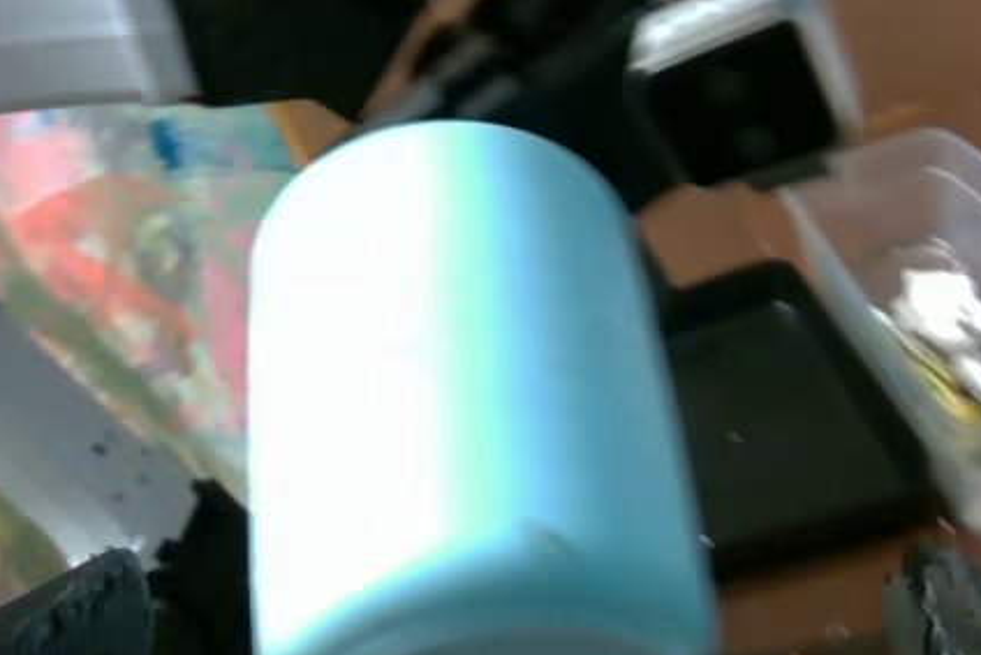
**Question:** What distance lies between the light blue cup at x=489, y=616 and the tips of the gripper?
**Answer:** 0.8 cm.

